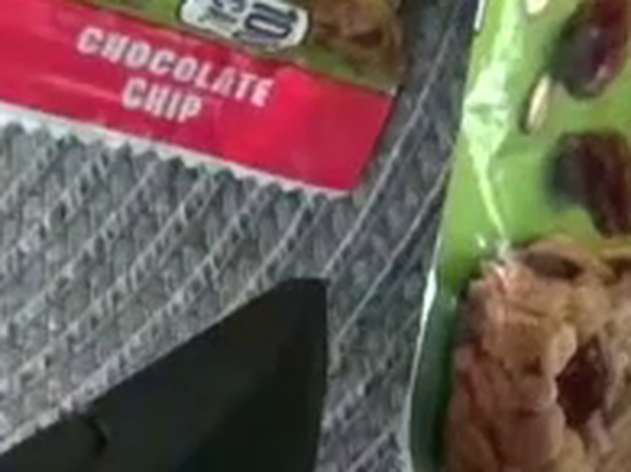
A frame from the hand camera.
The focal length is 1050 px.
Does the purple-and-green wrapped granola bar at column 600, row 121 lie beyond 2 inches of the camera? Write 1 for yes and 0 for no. 1
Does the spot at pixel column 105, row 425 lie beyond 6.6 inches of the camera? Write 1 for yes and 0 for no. 0
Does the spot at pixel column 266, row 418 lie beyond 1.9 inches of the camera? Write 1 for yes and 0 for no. 1
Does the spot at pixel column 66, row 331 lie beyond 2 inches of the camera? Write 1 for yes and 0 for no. 1
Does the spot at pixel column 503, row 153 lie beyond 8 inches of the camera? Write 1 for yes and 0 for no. 0
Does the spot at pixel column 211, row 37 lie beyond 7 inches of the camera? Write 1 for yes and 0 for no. 0
